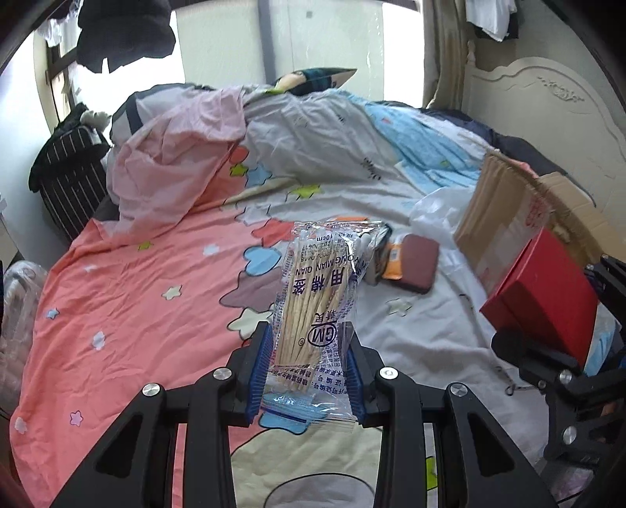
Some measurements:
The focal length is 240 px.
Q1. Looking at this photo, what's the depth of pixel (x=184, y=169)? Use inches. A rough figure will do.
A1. 16

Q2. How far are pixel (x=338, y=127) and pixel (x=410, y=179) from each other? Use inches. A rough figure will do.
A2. 8

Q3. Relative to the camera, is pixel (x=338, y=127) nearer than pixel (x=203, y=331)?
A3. Nope

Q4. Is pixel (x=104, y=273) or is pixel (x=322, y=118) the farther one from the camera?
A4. pixel (x=322, y=118)

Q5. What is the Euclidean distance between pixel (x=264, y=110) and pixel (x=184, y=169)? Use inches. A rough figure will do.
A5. 9

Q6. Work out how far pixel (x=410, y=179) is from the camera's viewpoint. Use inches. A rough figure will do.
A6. 20

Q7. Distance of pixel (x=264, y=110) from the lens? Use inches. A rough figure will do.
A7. 19

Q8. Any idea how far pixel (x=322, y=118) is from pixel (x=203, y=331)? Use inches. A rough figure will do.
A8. 20

